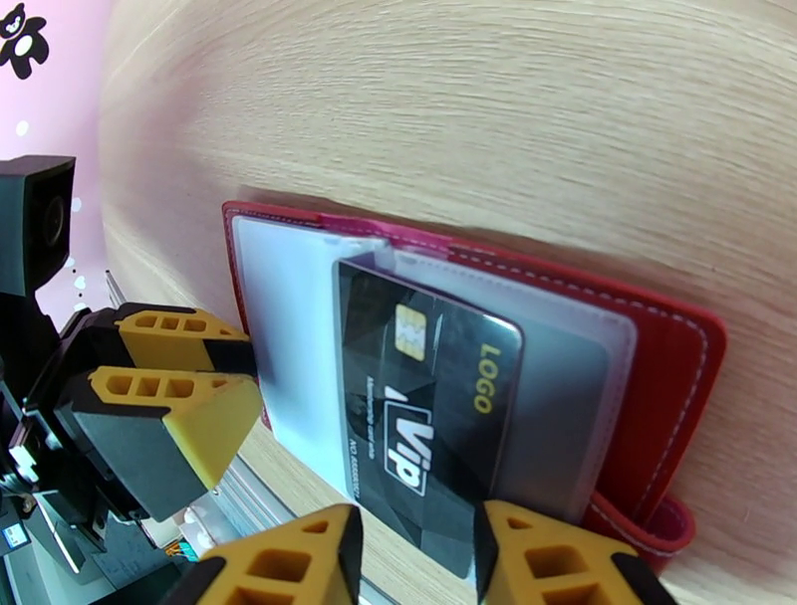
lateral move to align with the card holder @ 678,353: right by 4.2cm
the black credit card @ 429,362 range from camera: 9.2cm
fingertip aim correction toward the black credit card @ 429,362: right by 0.1cm / up by 3.3cm
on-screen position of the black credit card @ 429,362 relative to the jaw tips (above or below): above
